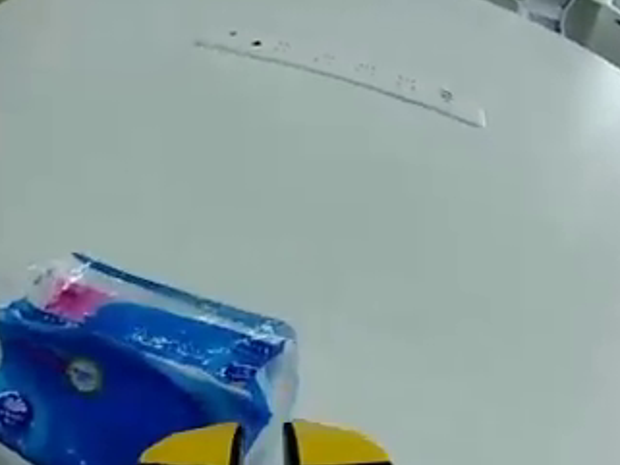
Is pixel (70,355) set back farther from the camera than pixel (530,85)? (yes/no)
No
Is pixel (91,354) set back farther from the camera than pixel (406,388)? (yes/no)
No
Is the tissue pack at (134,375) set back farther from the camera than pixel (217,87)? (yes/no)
No
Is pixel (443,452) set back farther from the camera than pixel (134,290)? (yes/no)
No
